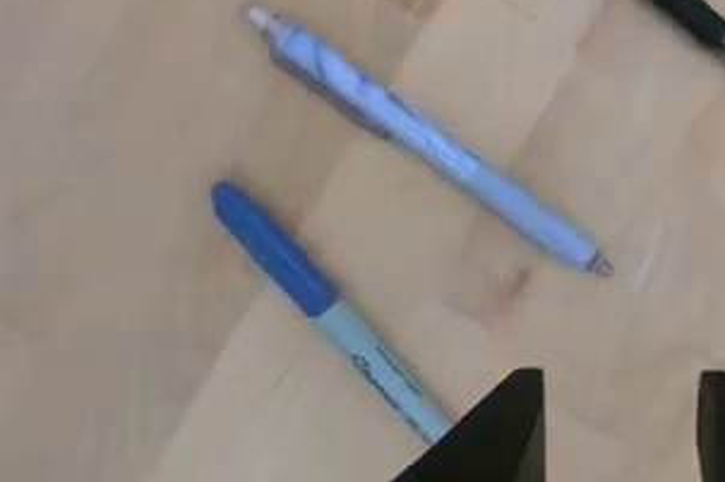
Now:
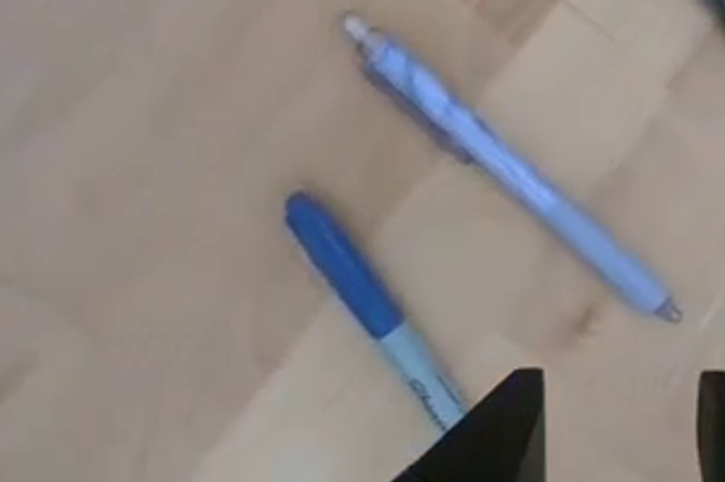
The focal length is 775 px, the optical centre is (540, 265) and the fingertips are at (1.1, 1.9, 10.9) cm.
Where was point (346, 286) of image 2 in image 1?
[280, 270]
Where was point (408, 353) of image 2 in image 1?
[347, 330]
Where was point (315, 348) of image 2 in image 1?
[255, 333]
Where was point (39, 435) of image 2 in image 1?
out of view
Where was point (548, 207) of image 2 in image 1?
[470, 175]
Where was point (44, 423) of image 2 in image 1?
[0, 428]
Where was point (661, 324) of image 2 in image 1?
[595, 280]
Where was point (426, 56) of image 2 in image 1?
[332, 38]
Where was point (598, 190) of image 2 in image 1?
[518, 153]
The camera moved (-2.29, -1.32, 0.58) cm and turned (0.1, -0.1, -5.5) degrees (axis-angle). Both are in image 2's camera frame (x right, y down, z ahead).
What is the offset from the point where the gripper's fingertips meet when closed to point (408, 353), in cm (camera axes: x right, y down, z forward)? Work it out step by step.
Same point in image 1: (347, 330)
Lens distortion: small
Without the rotation = (347, 330) rotated by (-0.1, 0.1, 5.5) degrees = (343, 313)
Disparity in x = 343 - 408 = -65 px
Pixels from centre = 343 - 540 = -197 px
Depth = (focal length * move right - pixels from centre * move ahead) / disparity = (775 * (-2.29) - (-197) * 0.58) / (-65) = (-1774.75 - (-114.26)) / (-65) = -1660.49 / (-65) = 25.5 cm
Right of the camera = (x - centre x) * depth / focal length = (408 - 540) * 25.5 / 775 = -4.3 cm
Down from the camera = (y - centre y) * depth / focal length = (353 - 265) * 25.5 / 775 = 2.9 cm
Offset = (right, down, depth) - fingertips = (-4.3, 2.9, 25.5) - (1.1, 1.9, 10.9) = (-5.4, 1.0, 14.6) cm
Would closing now pinch that exact spot? no
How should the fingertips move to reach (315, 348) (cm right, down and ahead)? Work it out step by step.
Same point in image 1: (255, 333)
Lens distortion: small
Without the rotation = (255, 333) rotated by (-0.1, 0.1, 5.5) degrees = (251, 307)
Disparity in x = 251 - 315 = -64 px
Pixels from centre = 251 - 540 = -289 px
Depth = (focal length * move right - pixels from centre * move ahead) / disparity = (775 * (-2.29) - (-289) * 0.58) / (-64) = (-1774.75 - (-167.62)) / (-64) = -1607.13 / (-64) = 25.1 cm
Right of the camera = (x - centre x) * depth / focal length = (315 - 540) * 25.1 / 775 = -7.3 cm
Down from the camera = (y - centre y) * depth / focal length = (348 - 265) * 25.1 / 775 = 2.7 cm
Offset = (right, down, depth) - fingertips = (-7.3, 2.7, 25.1) - (1.1, 1.9, 10.9) = (-8.4, 0.8, 14.2) cm
Would closing now pinch that exact spot? no
